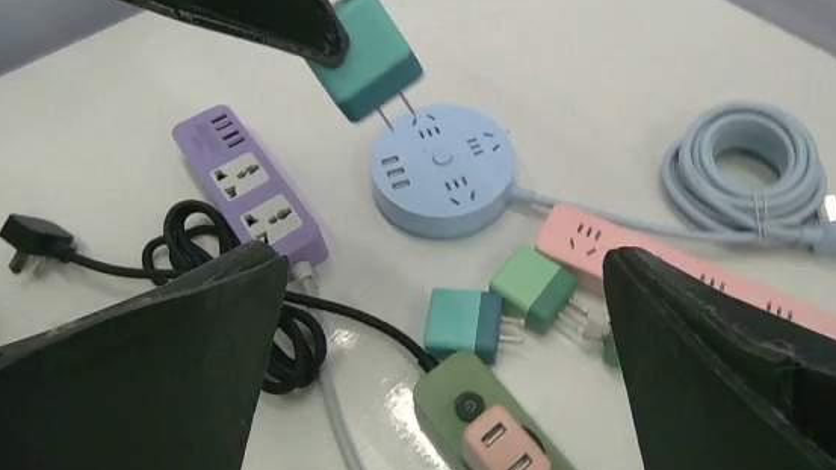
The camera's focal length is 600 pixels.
Ignoring left and right, is the teal plug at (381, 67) up or down from the purple power strip in the picture? -> Up
In the image, to move the round blue socket hub to the teal plug, is the direction down or up? -> Up
From the camera's view, does the purple power strip sit to the right or to the left of the teal plug? -> Left
From the camera's point of view, does the purple power strip need to move closer or farther to get to the teal plug? -> Closer
